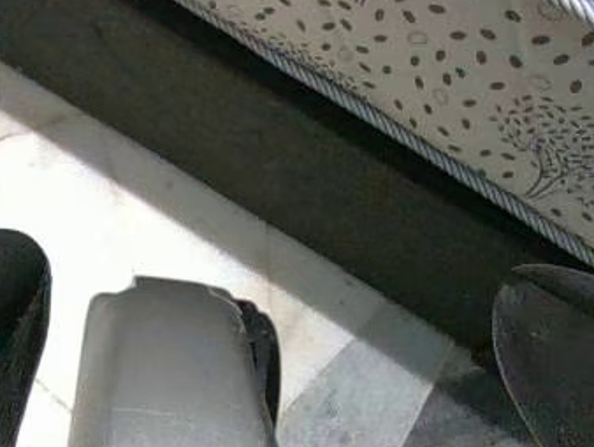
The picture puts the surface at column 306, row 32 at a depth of 41.3 centimeters.
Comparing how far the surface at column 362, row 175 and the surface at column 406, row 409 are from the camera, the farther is the surface at column 406, row 409.
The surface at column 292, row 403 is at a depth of 57.2 centimeters.
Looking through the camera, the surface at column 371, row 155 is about 46.7 centimeters away.
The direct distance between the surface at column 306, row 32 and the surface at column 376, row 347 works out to 29.4 centimeters.
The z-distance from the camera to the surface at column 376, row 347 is 60.5 centimeters.
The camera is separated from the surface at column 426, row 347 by 61.6 centimeters.
